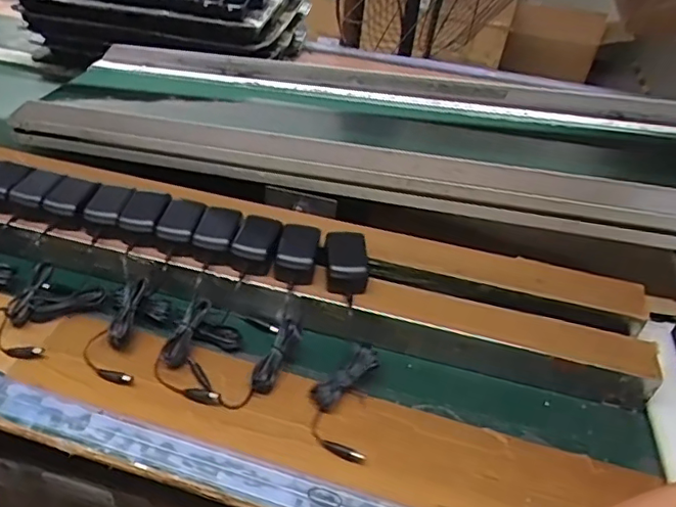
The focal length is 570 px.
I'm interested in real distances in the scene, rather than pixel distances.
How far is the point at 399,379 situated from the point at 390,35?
0.940 meters

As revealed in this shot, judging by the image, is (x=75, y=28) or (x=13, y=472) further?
(x=75, y=28)

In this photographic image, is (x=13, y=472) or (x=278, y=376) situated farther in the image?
(x=13, y=472)

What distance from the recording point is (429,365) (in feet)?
1.946

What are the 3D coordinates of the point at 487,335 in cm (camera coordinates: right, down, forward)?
(14.4, 8.0, 56.5)

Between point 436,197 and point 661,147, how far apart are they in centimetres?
27.8

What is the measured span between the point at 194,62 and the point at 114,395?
0.540 m

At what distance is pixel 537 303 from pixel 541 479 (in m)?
0.175

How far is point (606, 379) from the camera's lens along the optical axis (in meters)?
0.554

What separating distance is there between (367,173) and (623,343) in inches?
12.28

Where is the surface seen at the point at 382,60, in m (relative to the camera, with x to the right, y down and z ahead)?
(0.086, -0.372, 1.111)

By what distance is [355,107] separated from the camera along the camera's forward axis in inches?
31.49

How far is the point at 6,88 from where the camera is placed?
3.204ft

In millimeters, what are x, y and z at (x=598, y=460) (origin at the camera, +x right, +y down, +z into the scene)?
(232, 185, 527)

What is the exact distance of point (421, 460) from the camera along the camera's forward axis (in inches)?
20.35

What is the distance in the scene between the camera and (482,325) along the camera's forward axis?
57.1 centimetres

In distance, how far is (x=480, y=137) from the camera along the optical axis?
73.4 centimetres

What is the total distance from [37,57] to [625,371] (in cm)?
107.1

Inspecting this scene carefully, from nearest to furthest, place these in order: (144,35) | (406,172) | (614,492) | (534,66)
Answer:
(614,492)
(406,172)
(144,35)
(534,66)

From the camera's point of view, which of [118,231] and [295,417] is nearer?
[295,417]

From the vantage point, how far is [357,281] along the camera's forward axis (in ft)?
1.918

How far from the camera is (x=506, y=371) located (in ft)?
1.915

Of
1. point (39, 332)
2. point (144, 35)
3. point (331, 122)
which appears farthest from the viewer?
point (144, 35)
